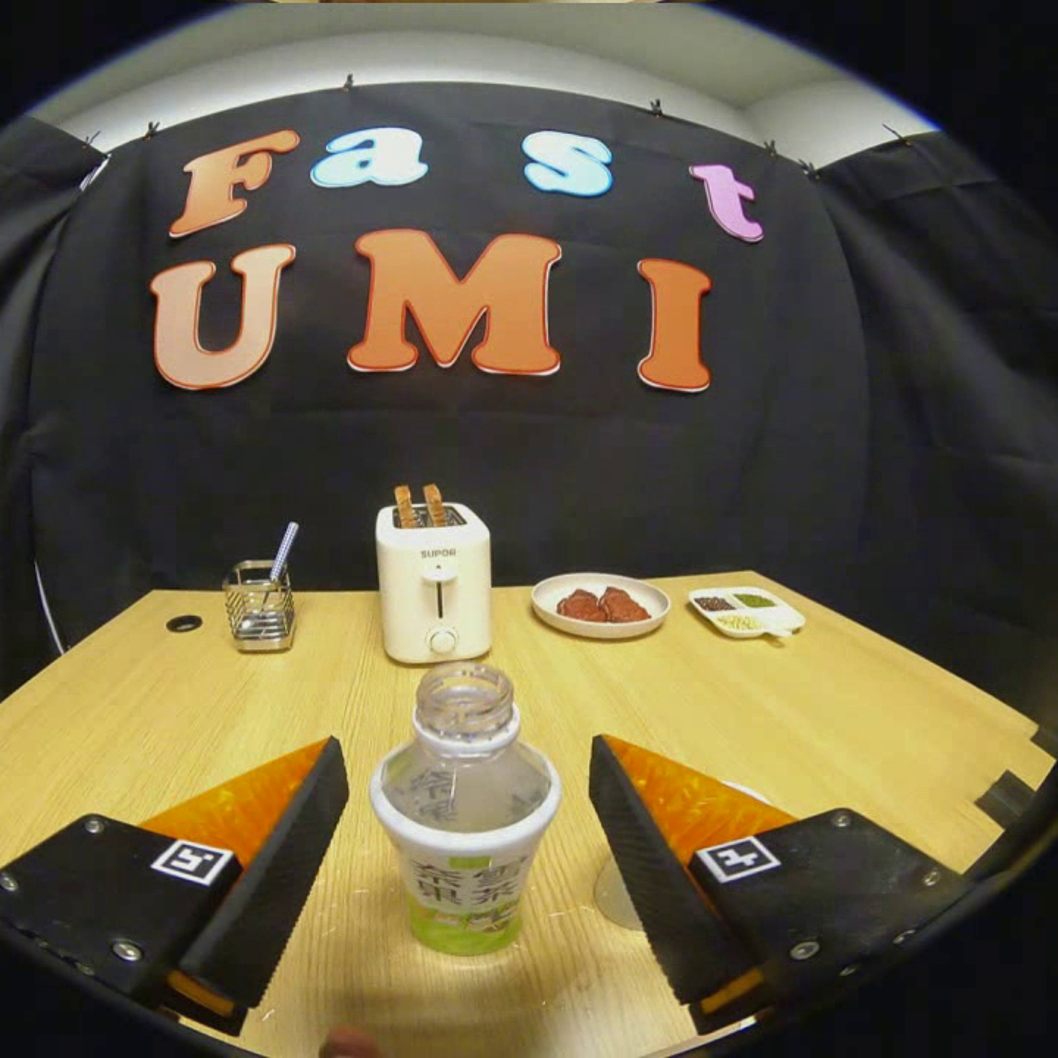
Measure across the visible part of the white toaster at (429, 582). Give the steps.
Physical span ≈ 10.8 cm
Opposite edges: (379, 586), (489, 579)
Span in pixels = √((489 − 379)² + (586 − 579)²) = 110 px
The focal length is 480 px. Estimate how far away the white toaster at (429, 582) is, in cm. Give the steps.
Distance from the camera = focal length × physical span / span in pixels = 480 × 10.8 / 110 = 47.1 cm
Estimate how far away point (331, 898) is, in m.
0.219
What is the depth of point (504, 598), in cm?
65.4
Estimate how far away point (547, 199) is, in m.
0.626
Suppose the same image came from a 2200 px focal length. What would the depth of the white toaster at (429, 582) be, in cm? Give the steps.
Distance from the camera = focal length × physical span / span in pixels = 2200 × 10.8 / 110 = 216.0 cm
